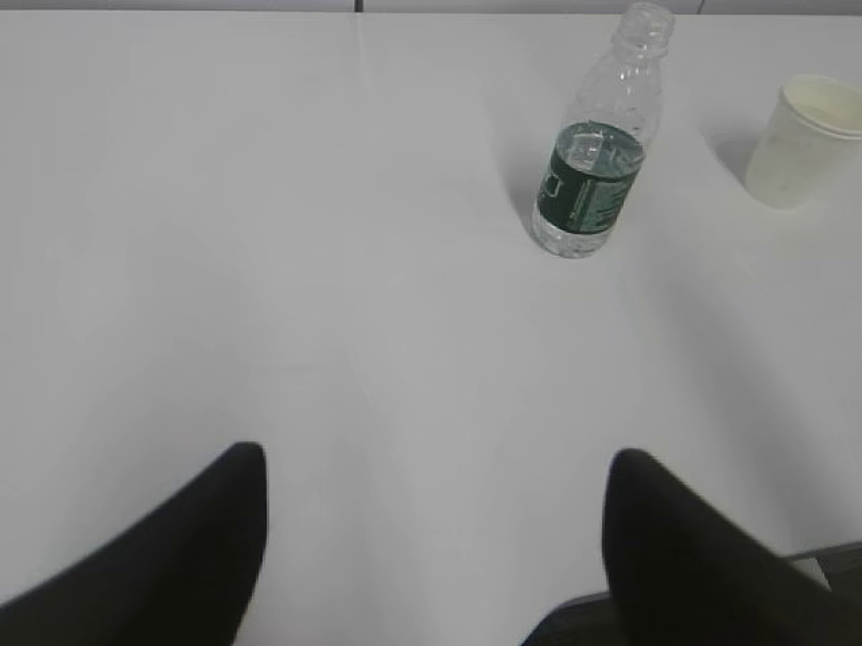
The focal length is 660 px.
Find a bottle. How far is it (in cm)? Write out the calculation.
Position in the image: (612, 117)
Edges: (567, 112), (646, 147)
Size in the image = sqrt((646 - 567)^2 + (147 - 112)^2) = 86 px
Actual size: about 5.3 cm
Depth = focal length * actual size / size in the image = 660 * 5.3 / 86 = 40.7 cm
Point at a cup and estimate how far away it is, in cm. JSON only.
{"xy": [812, 135], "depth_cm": 47.6}
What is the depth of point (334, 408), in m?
0.39
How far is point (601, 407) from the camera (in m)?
0.40
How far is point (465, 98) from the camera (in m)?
0.60
